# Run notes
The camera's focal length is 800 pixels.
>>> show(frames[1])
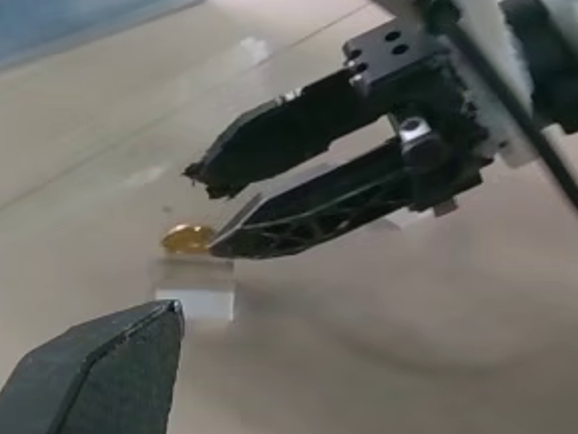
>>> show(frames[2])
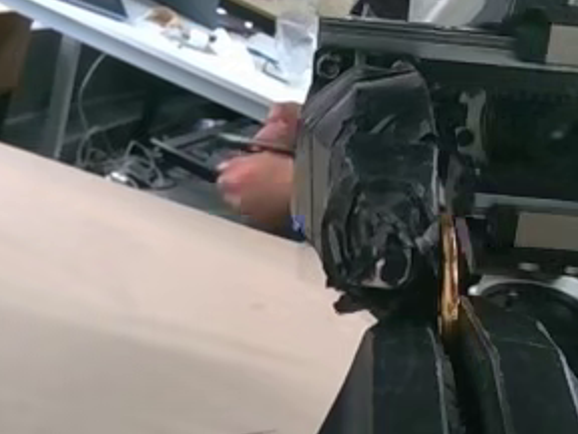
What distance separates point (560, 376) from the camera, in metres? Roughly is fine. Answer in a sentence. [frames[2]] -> The depth is 0.07 m.
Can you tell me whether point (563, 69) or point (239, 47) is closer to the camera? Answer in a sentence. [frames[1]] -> Pretty sure it's point (563, 69).
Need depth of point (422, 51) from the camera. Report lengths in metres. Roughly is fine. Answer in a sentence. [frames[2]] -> The depth is 0.15 m.
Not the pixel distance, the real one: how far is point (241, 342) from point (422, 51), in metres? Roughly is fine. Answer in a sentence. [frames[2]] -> That's roughly 0.39 m.
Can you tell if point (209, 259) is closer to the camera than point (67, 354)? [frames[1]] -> Nope.
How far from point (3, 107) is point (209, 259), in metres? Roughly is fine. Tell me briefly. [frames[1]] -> Looks like 0.18 m.
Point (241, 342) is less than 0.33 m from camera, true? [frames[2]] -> Nope.
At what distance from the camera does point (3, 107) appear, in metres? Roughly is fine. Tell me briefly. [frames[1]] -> Depth: 0.42 m.
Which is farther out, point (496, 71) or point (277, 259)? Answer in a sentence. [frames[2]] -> Point (277, 259) lies farther out.
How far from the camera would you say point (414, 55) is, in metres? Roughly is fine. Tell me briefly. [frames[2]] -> 0.15 m or so.
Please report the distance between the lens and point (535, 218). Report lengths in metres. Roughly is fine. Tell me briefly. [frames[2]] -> Around 0.16 m.
